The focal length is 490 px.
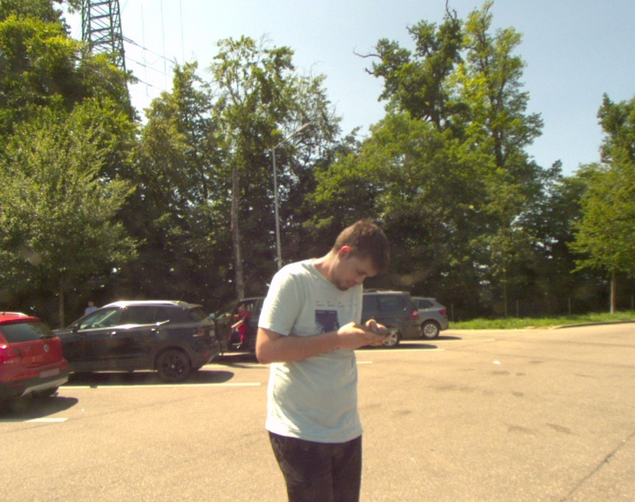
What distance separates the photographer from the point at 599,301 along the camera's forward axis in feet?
119

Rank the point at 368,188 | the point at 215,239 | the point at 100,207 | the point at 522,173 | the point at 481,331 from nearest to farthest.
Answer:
the point at 100,207
the point at 481,331
the point at 215,239
the point at 368,188
the point at 522,173

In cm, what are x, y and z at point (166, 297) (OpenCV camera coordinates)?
(-713, 222, 2256)

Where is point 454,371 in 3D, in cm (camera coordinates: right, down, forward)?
(294, 264, 1078)

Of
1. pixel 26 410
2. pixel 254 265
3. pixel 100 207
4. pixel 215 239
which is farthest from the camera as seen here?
pixel 254 265

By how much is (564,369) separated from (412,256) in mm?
16864

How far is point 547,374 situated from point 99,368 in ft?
29.1

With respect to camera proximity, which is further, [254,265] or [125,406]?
[254,265]

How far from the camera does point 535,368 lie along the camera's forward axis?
11.1 meters

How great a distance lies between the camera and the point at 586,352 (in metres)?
13.7

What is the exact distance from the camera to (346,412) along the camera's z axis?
2.05 meters

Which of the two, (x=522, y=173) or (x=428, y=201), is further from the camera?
(x=522, y=173)

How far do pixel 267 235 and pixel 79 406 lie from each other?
21252mm

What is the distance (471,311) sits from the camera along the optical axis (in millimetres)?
32899

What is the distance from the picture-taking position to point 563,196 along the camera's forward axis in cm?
3804

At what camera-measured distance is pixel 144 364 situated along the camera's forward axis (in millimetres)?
9092

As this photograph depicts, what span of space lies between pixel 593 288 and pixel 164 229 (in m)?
31.8

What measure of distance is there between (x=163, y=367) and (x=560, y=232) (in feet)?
108

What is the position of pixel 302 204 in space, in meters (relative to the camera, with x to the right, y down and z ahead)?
(-0.98, -2.58, 28.65)

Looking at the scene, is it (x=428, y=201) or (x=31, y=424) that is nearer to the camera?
(x=31, y=424)

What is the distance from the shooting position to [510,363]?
11.7 metres

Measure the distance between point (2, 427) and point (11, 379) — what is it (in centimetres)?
70

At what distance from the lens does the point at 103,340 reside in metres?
9.08
